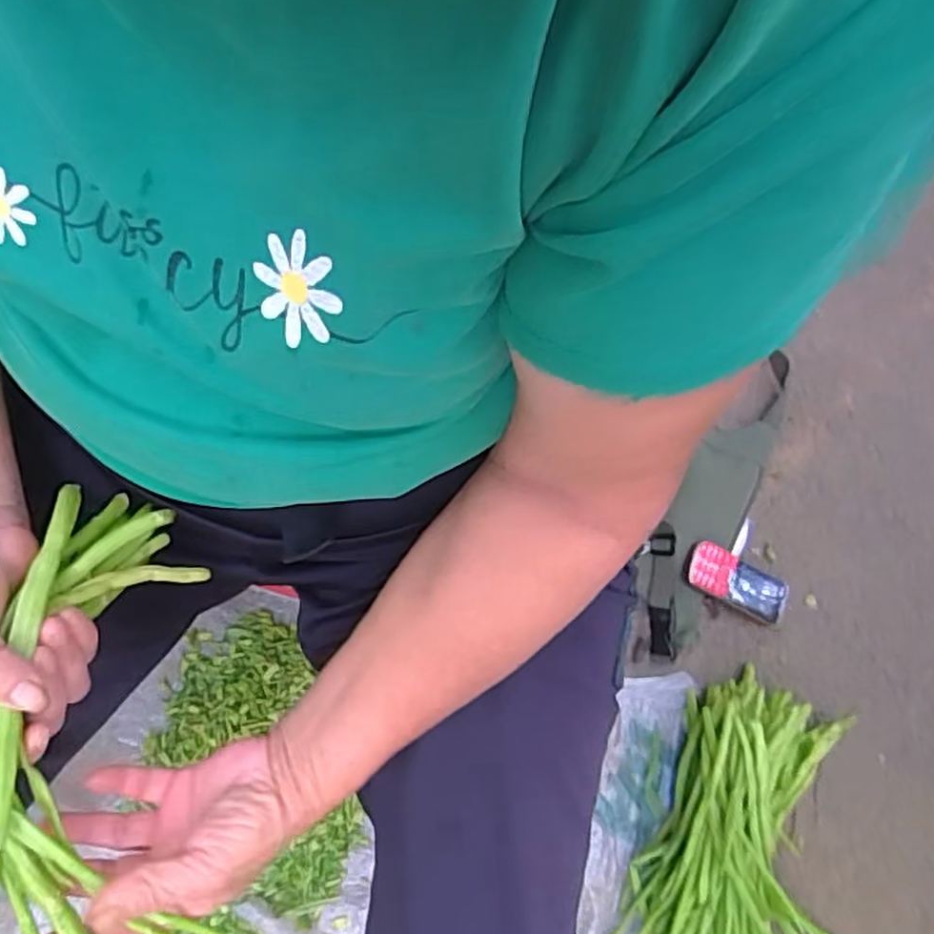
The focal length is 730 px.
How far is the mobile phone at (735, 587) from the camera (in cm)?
78.1
